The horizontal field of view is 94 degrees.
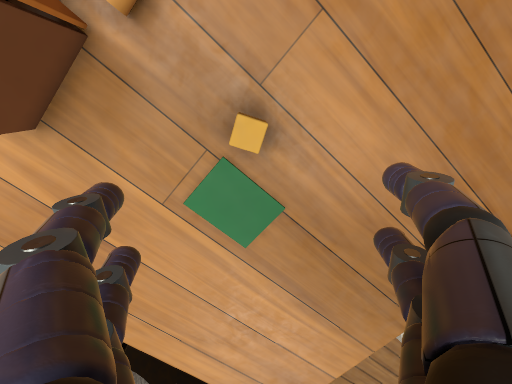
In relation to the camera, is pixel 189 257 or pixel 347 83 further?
pixel 189 257

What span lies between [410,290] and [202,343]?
627 millimetres

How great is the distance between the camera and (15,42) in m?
0.27

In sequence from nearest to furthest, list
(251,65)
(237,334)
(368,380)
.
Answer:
(251,65) < (237,334) < (368,380)

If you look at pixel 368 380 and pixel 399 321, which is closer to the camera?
pixel 399 321

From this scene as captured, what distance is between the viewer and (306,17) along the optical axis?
1.177 ft

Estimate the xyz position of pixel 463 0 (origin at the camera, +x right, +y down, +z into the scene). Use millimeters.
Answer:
(311, -287, 360)

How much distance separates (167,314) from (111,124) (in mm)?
431

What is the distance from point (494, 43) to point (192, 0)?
47.5 cm

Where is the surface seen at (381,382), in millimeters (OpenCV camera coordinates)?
(1005, 1526, 1921)

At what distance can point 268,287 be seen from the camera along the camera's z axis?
0.54m

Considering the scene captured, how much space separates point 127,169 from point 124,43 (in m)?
0.20

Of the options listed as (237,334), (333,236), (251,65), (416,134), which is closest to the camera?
(251,65)

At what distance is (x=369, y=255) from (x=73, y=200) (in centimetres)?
54.6

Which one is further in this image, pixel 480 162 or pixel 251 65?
pixel 480 162

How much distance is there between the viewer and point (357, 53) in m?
0.38

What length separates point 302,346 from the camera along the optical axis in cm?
62.0

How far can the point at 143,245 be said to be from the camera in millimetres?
489

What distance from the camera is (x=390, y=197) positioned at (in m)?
0.47

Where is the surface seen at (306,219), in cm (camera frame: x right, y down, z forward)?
(10.2, 5.6, 48.4)

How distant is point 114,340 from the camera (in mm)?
96

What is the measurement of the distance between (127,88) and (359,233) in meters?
0.51

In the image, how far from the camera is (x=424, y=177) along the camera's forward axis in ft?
0.37
